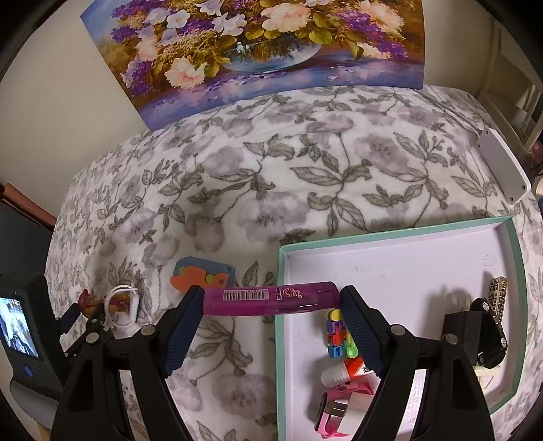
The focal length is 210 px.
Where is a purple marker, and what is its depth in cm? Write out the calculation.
Pixel: (271, 298)
Opposite edges: (270, 286), (272, 315)
Apparent size = sqrt((272 - 270)^2 + (315 - 286)^2) = 29 px
Actual size: about 1.6 cm
Depth = focal length * actual size / apparent size = 210 * 1.6 / 29 = 11.6 cm
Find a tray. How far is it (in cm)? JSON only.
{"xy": [390, 257], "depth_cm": 17.5}
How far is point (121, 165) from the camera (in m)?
0.368
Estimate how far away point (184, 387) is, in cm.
17.6
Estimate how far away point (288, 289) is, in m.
0.115
